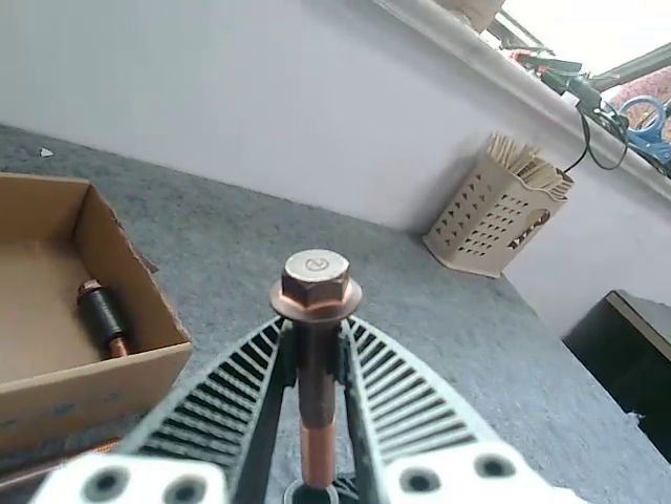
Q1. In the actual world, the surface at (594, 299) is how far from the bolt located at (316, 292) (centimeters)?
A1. 122.9 centimeters

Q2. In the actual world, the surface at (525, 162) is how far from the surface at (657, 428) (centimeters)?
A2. 89.6 centimeters

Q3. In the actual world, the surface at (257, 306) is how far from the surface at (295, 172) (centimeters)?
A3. 22.4 centimeters

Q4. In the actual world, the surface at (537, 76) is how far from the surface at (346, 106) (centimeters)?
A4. 29.9 centimeters

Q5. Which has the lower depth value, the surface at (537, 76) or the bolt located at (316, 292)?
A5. The bolt located at (316, 292)

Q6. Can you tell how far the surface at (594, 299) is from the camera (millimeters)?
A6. 1157 millimeters

